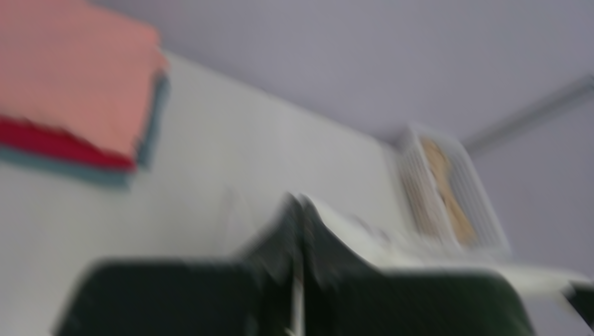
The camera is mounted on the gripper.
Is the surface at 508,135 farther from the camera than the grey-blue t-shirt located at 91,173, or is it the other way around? the surface at 508,135
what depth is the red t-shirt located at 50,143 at 13.5 inches
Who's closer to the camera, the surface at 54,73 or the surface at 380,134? the surface at 54,73
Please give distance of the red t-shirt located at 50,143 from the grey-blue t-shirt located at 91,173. 2.2 inches
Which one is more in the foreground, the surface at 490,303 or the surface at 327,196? the surface at 490,303
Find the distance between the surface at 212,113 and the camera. 22.1 inches
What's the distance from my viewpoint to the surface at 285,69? 24.9 inches
